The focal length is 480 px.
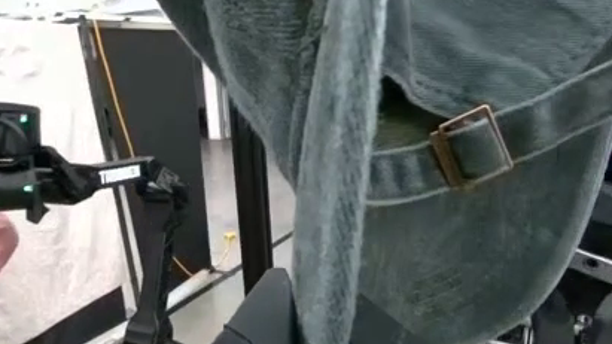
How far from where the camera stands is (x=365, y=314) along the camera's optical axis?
0.259 feet

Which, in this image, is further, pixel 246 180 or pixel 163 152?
pixel 163 152

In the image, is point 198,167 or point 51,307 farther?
point 198,167

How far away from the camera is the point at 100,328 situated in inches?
103.90

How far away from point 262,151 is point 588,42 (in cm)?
48.9

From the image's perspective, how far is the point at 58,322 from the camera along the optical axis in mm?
2372

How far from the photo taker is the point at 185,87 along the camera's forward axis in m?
3.27

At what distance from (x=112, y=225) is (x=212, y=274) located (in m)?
1.07

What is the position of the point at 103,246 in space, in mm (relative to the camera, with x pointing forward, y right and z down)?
(2655, -1180, 431)

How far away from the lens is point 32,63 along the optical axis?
2.21 meters

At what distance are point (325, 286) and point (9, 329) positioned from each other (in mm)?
2594

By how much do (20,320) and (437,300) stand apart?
256.0 cm

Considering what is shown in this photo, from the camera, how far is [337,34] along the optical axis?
0.252 ft

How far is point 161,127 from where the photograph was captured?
3.05 meters

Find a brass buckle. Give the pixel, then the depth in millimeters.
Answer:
[469, 145], 157 millimeters

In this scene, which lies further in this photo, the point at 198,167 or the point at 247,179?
the point at 198,167

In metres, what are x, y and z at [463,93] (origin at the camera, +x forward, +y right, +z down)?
(0.159, 0.049, -0.024)

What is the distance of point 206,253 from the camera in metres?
3.59
